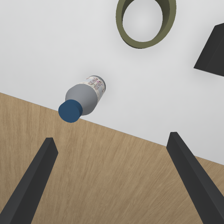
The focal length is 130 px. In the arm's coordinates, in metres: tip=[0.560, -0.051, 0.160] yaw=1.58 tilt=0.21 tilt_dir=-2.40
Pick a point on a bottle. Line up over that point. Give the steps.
Bottle: pixel (82, 99)
Spot straight below the gripper: (122, 84)
Gap right in the picture ≈ -0.055 m
Gap up in the picture ≈ 0.007 m (measured in the arm's xy plane; from this camera angle, the point appears below the landing spot)
Picture right, in the arm's axes = (cos(yaw), sin(yaw)) = (cos(1.58), sin(1.58)) = (-0.009, 1.000)
Picture up, in the arm's axes = (-sin(yaw), cos(yaw)) = (-1.000, -0.009)
Move = gap right × picture right + gap up × picture up = -0.055 × (-0.009, 1.000) + 0.007 × (-1.000, -0.009) = (-0.007, -0.055) m
Goal = tip + move = (0.560, -0.051) + (-0.007, -0.055) = (0.553, -0.106) m
Distance to move = √((-0.007)² + (-0.055)²) = 0.055 m
Lined up before the move (within 0.02 m)? 0.055 ≥ 0.02, so no
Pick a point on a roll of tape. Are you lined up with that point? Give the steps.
Roll of tape: pixel (166, 22)
Spot straight below the gripper: (122, 84)
Gap right in the picture ≈ 0.074 m
Gap up in the picture ≈ 0.110 m
Picture right, in the arm's axes = (cos(yaw), sin(yaw)) = (cos(1.58), sin(1.58)) = (-0.009, 1.000)
Picture up, in the arm's axes = (-sin(yaw), cos(yaw)) = (-1.000, -0.009)
Move = gap right × picture right + gap up × picture up = 0.074 × (-0.009, 1.000) + 0.110 × (-1.000, -0.009) = (-0.111, 0.073) m
Goal = tip + move = (0.560, -0.051) + (-0.111, 0.073) = (0.449, 0.022) m
Distance to move = √((-0.111)² + 0.073²) = 0.133 m
Lined up (within 0.02 m)? 0.133 ≥ 0.02, so no
